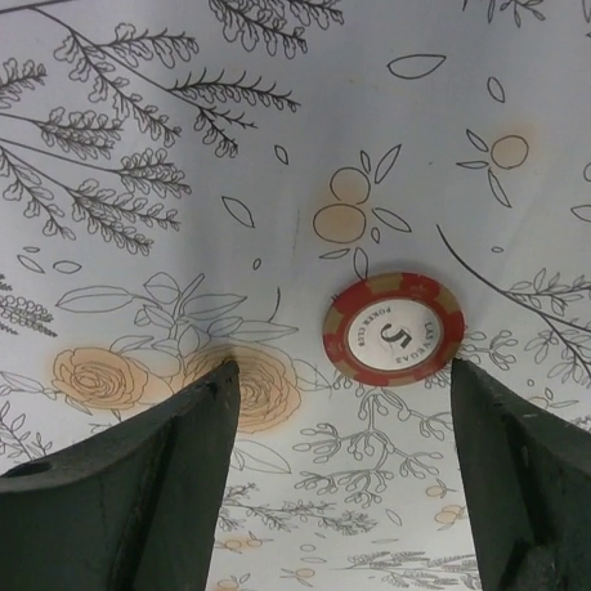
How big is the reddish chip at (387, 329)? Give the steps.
Actual span ≈ 3.9 cm
Edges: (323, 329), (464, 329)
Span in the image = 464 - 323 = 141 px
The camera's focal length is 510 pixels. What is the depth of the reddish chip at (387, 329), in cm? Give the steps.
Depth = focal length × actual span / span in the image = 510 × 3.9 / 141 = 14.1 cm
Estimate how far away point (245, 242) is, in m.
0.125
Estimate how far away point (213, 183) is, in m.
0.115
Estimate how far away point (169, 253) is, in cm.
12.5
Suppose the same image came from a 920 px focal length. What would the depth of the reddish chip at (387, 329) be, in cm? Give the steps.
Depth = focal length × actual span / span in the image = 920 × 3.9 / 141 = 25.4 cm
